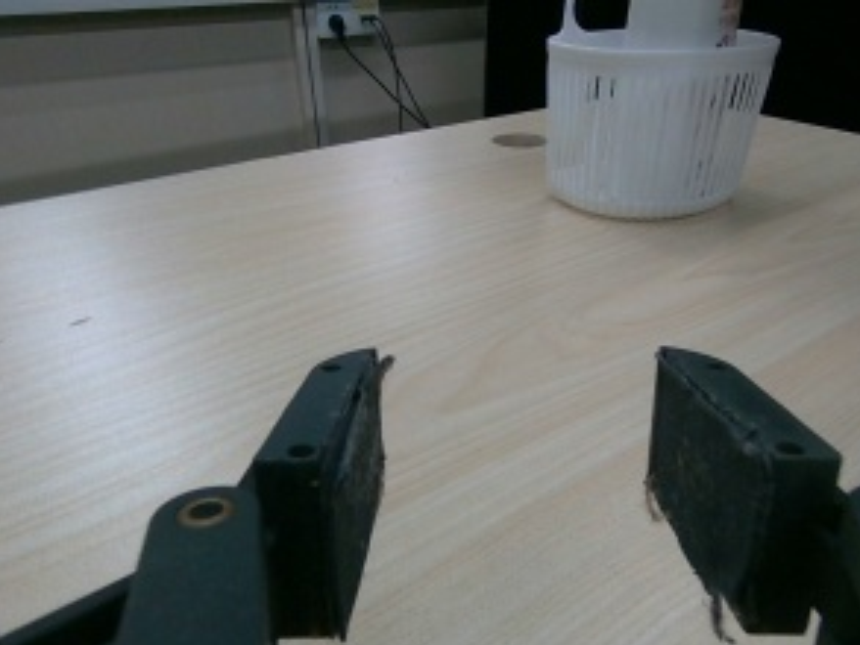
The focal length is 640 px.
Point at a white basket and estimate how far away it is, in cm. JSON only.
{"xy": [653, 109], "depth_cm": 33.9}
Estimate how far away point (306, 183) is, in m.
0.45
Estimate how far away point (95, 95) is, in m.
1.34
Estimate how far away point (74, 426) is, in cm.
22.1
